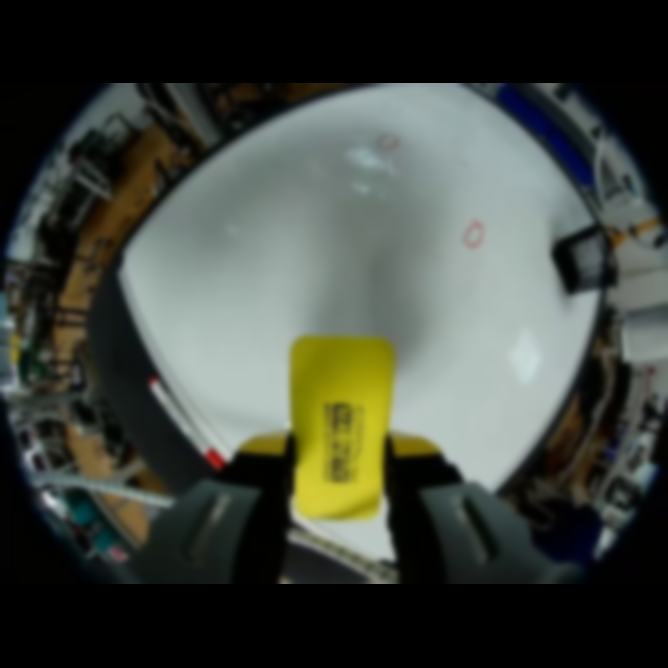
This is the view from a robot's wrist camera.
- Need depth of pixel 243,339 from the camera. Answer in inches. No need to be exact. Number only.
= 7
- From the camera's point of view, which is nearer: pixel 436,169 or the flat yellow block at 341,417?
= flat yellow block at 341,417
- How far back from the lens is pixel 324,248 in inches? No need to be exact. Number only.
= 7
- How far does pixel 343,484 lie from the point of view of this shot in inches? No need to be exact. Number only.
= 4
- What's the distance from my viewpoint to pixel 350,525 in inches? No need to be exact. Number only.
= 7
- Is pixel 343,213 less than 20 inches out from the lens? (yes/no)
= yes
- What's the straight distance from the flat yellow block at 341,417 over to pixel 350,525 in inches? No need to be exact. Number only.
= 8
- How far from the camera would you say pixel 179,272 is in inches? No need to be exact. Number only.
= 7
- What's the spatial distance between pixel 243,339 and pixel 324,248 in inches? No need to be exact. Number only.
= 4
